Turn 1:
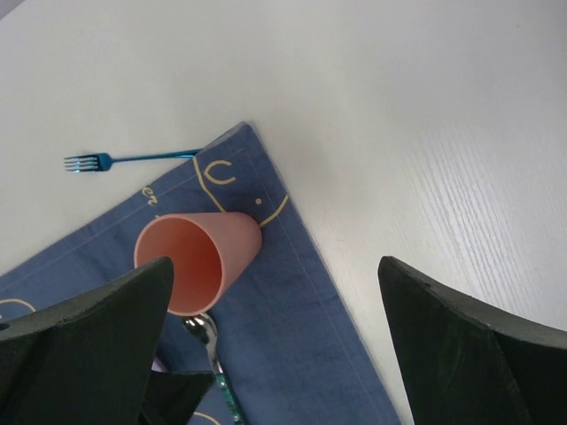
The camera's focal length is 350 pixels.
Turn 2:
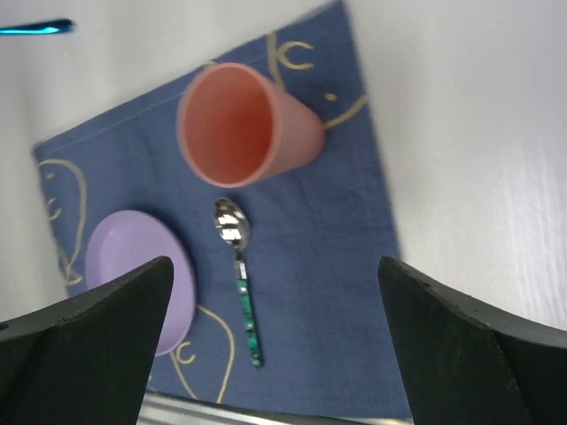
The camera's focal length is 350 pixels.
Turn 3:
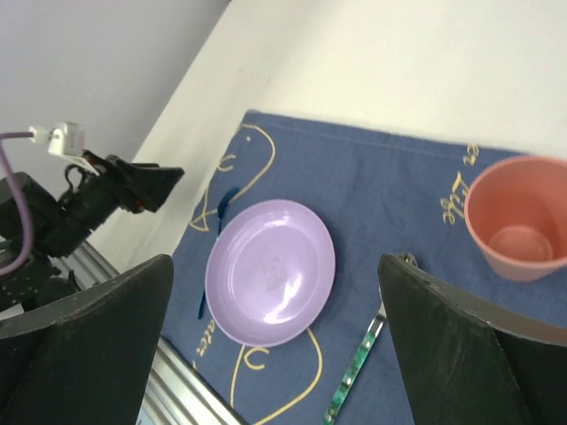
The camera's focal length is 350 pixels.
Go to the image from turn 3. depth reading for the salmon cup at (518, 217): 34 cm
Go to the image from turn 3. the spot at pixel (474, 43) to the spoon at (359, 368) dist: 45 cm
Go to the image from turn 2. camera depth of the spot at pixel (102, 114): 48 cm
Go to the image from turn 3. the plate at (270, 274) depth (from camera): 48 cm
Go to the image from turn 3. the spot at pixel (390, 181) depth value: 45 cm
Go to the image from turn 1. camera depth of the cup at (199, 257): 38 cm
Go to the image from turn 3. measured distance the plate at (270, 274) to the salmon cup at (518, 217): 30 cm
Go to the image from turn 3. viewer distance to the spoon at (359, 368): 38 cm
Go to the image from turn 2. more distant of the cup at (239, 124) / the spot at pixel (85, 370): The cup at (239, 124)
